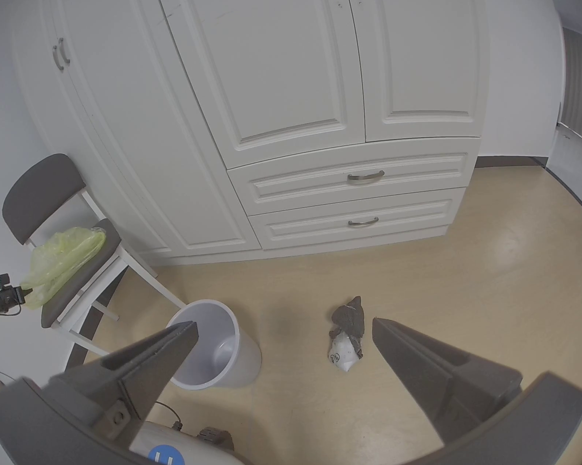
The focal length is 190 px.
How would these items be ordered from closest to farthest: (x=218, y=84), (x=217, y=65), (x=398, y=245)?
1. (x=217, y=65)
2. (x=218, y=84)
3. (x=398, y=245)

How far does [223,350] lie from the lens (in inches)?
22.39

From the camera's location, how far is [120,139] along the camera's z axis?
1.390 ft

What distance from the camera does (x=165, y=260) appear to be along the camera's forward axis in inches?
34.60

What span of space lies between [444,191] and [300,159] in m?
0.512

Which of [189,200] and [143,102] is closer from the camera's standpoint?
[143,102]

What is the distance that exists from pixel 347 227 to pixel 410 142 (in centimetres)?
35.1

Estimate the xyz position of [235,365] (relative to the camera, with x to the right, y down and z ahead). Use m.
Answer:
(-0.120, 0.297, 0.358)

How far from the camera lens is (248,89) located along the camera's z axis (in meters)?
0.372

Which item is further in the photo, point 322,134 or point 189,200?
point 189,200

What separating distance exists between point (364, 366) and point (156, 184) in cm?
88.2

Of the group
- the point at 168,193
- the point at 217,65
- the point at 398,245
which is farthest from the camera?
the point at 398,245

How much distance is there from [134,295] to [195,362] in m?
0.672

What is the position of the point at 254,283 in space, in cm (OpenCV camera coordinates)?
(-15.0, 21.0, 76.3)

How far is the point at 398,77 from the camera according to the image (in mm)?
334

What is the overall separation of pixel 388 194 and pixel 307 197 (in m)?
0.263

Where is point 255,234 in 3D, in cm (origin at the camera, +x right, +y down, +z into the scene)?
(-13.5, 0.8, 71.7)

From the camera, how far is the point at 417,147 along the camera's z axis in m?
0.452

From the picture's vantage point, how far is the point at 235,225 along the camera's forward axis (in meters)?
0.687

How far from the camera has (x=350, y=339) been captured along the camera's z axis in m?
0.478

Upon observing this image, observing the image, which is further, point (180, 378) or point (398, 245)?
point (398, 245)

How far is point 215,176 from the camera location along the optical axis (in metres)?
0.537

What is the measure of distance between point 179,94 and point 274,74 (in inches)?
9.49
